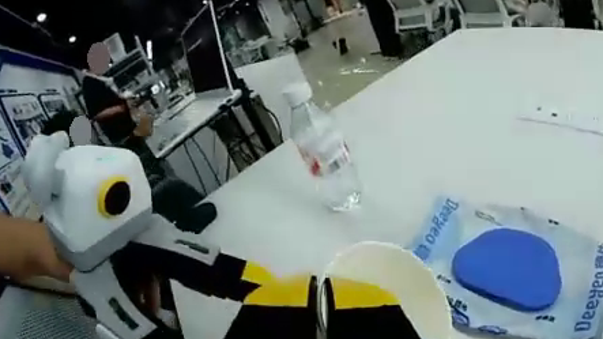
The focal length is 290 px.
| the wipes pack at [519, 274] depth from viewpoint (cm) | 19.1 |
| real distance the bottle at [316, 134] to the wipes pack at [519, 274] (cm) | 26.5 |
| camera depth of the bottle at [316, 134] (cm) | 34.0 |
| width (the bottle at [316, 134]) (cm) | 5.3 |
